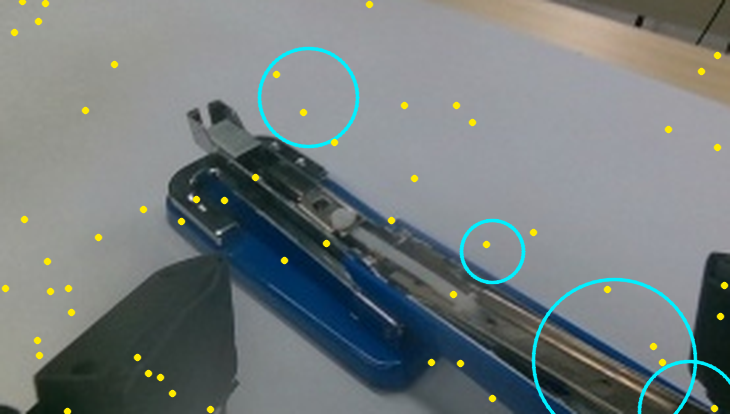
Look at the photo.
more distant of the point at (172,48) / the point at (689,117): point at (172,48)
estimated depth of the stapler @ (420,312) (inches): 6.3
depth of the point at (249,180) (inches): 8.4
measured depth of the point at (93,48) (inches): 14.8
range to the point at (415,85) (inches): 12.4
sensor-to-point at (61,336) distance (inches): 7.9
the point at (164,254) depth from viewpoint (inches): 9.0
